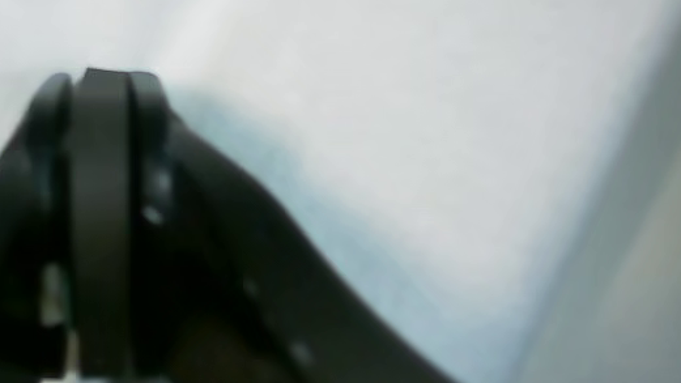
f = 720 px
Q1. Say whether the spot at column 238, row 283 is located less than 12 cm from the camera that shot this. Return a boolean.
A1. True

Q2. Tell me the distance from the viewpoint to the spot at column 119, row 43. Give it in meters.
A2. It's 0.137 m away.

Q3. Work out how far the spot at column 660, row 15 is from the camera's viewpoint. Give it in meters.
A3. Somewhere near 0.148 m.

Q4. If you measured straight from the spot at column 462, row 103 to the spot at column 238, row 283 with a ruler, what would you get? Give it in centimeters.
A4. I'd say 7.6 cm.

